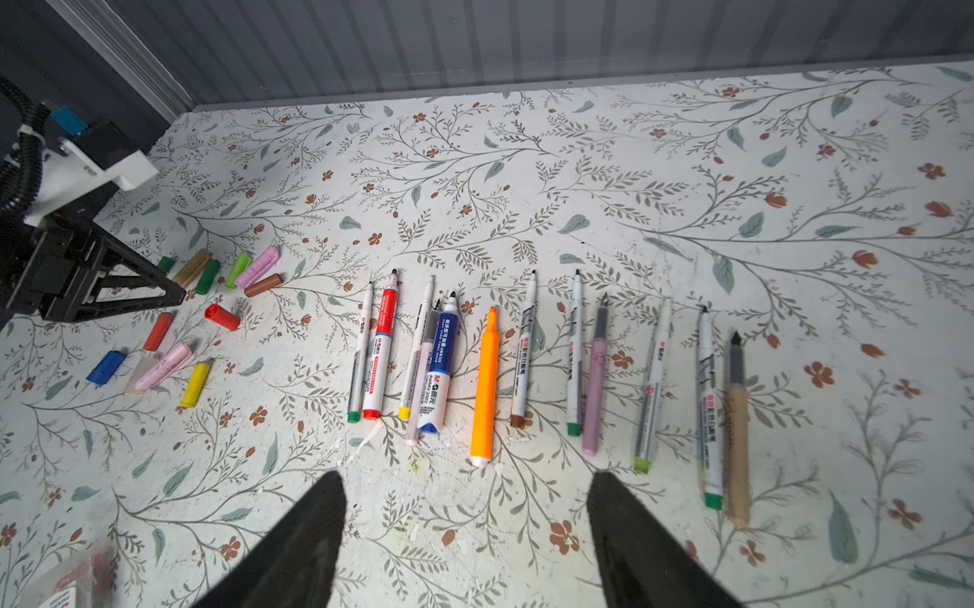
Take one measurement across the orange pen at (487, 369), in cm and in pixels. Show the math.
Physical size ≈ 12.3 cm
Edge pixels: (480, 465), (492, 306)
Size in the image = √((492 - 480)² + (465 - 306)²) = 159 px
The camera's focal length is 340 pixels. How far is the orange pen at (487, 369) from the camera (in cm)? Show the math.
Depth = focal length · physical size / size in the image = 340 · 12.3 / 159 = 26.3 cm
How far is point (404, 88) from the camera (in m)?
0.546
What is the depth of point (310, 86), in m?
0.583
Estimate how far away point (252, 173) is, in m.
0.498
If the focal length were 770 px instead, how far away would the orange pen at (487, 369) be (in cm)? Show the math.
Depth = focal length · physical size / size in the image = 770 · 12.3 / 159 = 59.6 cm
